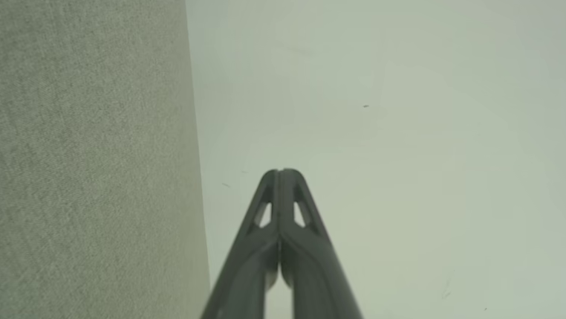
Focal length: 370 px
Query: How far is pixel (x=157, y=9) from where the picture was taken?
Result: Close to 248 millimetres.
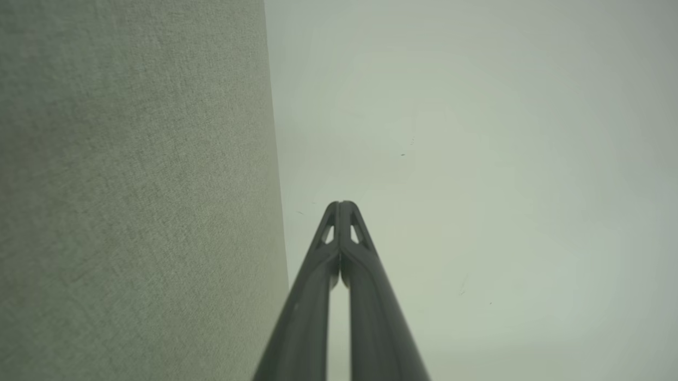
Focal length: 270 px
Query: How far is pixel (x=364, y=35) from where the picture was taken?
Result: Close to 462 millimetres.
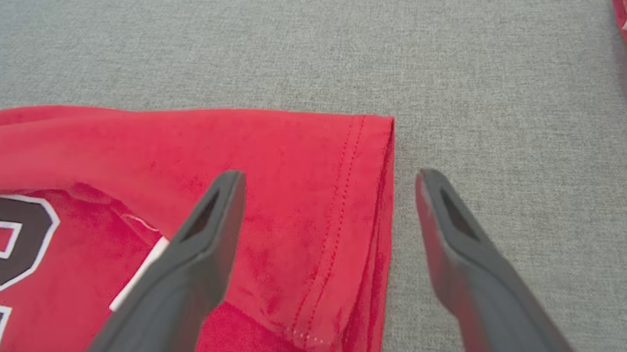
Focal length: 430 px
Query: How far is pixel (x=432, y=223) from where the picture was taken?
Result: Close to 92 millimetres.
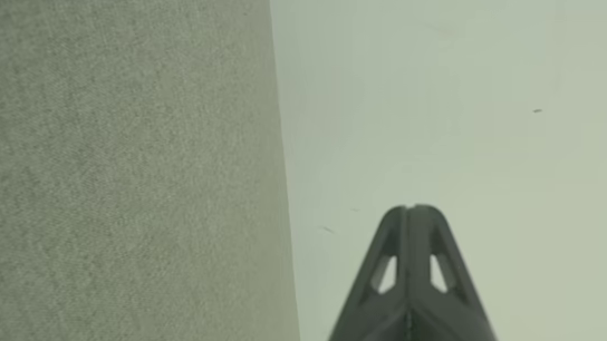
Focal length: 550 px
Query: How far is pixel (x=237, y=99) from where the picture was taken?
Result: Close to 279 millimetres.
